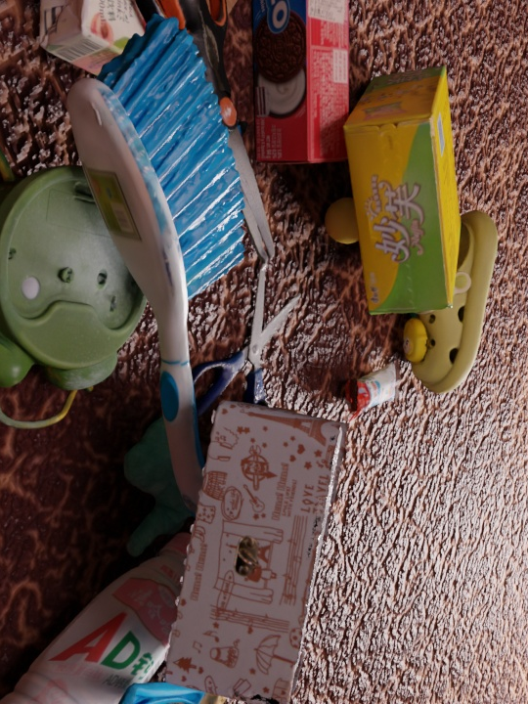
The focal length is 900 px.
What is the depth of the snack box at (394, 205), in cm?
76.6
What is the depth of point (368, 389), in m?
0.86
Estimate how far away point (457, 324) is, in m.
0.88
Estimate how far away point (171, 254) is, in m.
0.52
